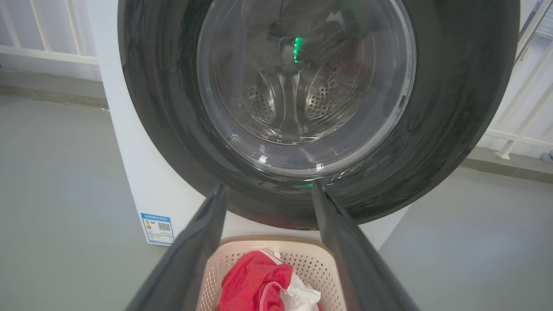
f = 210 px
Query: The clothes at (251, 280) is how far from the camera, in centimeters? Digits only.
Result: 34.6
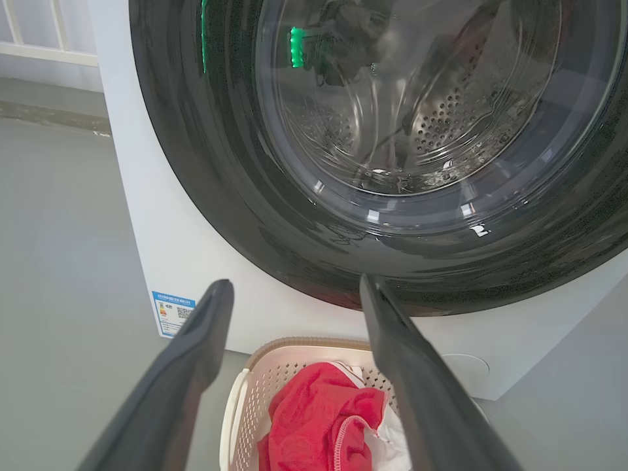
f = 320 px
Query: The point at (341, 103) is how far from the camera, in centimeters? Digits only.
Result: 30.3
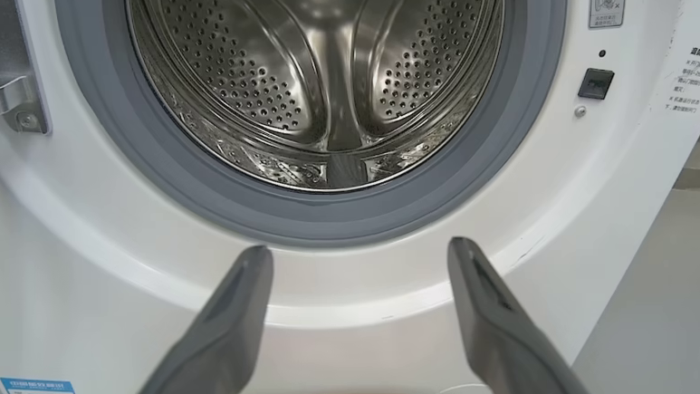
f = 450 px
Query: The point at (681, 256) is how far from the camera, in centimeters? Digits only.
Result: 90.3
